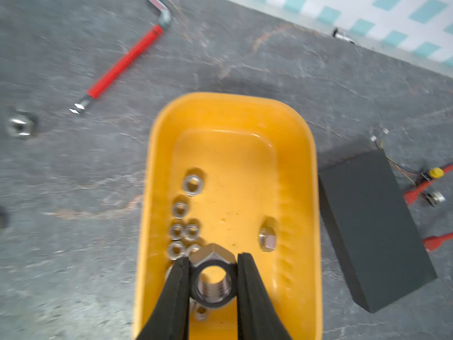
Quick one: lateral offset from the jaws to the black block? Answer: right by 0.194 metres
From the fingertips, how far forward (along the gripper axis) is the black block? Answer: 0.119 metres
